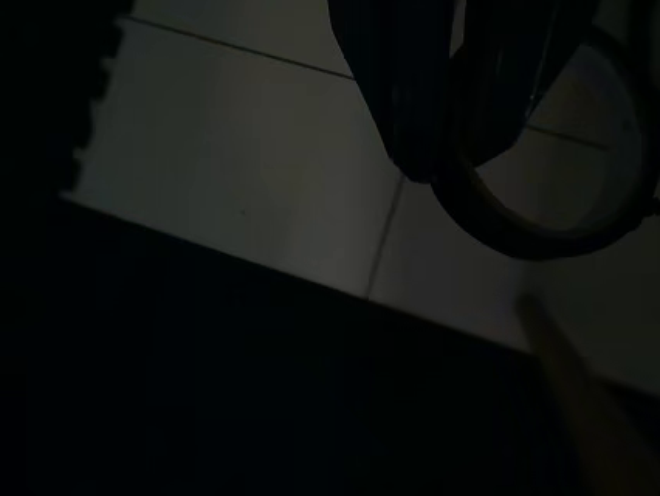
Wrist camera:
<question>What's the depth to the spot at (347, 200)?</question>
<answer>~28.3 inches</answer>
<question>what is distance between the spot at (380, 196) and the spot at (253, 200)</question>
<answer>~6.3 inches</answer>
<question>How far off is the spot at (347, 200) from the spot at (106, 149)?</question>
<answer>~13.2 inches</answer>
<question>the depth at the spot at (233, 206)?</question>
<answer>~30.3 inches</answer>
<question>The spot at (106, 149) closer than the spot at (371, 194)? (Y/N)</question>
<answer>N</answer>
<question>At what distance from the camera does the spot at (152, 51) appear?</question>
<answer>~31.2 inches</answer>
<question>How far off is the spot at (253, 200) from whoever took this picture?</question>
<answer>~29.9 inches</answer>
